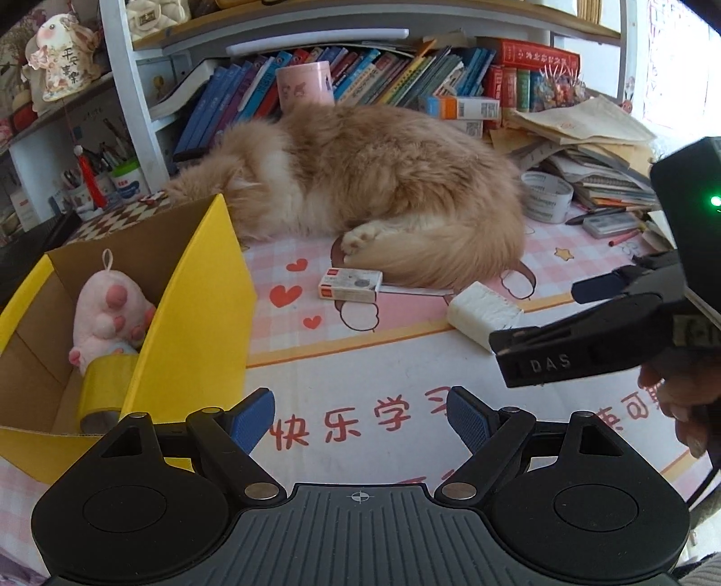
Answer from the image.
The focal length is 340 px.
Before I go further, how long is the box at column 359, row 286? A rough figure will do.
6 cm
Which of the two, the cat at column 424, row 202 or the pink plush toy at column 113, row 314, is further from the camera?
the cat
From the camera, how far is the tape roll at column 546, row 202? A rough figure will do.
37 cm
